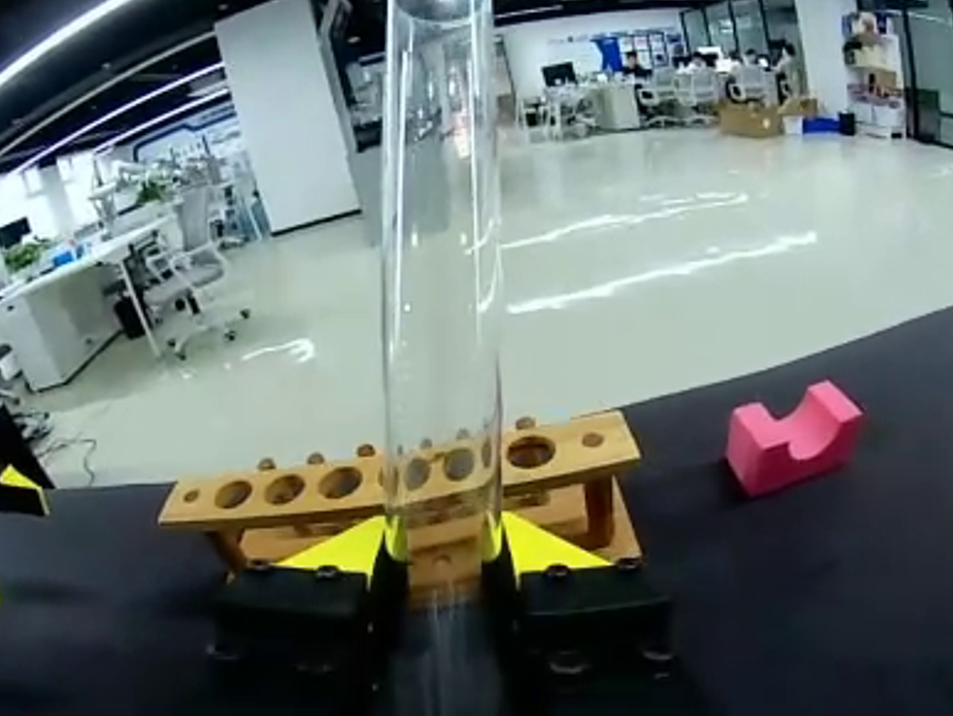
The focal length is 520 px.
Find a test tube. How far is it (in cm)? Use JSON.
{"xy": [438, 119], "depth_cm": 9.2}
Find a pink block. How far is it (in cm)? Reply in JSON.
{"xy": [774, 453], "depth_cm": 24.6}
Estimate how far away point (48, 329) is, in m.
2.82
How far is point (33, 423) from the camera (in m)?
2.25
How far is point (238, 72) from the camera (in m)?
4.26
